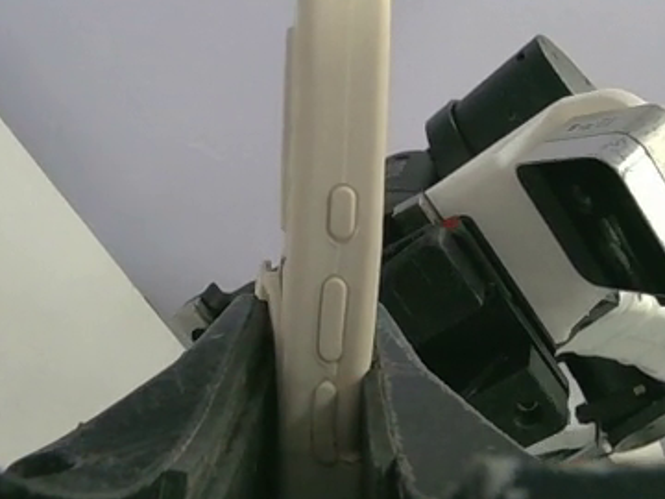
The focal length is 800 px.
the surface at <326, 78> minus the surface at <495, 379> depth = -11.7 centimeters
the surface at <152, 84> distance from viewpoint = 77.7 centimeters
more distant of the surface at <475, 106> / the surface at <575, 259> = the surface at <475, 106>
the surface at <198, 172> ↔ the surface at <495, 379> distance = 63.4 centimeters
